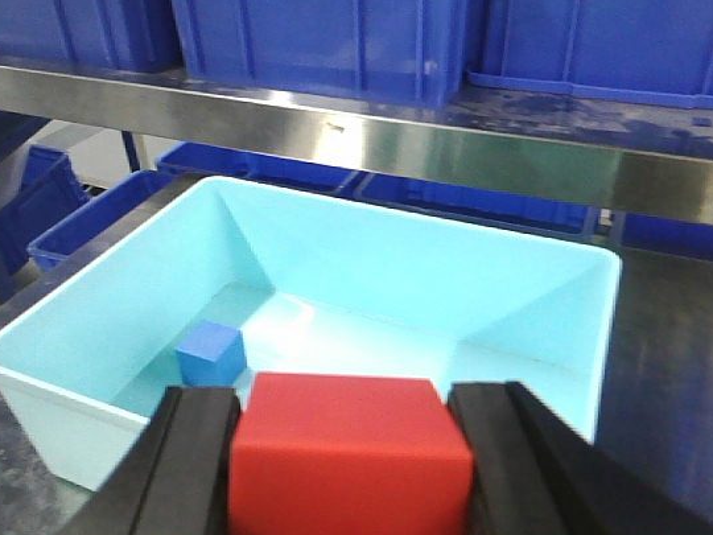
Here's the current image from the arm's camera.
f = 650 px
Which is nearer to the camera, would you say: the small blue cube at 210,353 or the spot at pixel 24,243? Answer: Should be the small blue cube at 210,353.
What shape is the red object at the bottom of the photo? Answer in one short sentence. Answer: The red object is shaped like a cube.
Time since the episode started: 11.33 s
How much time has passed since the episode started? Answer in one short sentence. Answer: 11.33 s have passed since the episode started.
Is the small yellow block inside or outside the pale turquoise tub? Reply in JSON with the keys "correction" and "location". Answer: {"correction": "The small block is blue, not yellow.", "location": "inside the tub"}
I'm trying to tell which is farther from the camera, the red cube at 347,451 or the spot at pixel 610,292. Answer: The spot at pixel 610,292 is farther.
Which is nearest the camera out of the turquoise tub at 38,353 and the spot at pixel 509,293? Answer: The turquoise tub at 38,353 is the nearer one.
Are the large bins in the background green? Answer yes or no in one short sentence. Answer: No, the large bins in the background are blue.
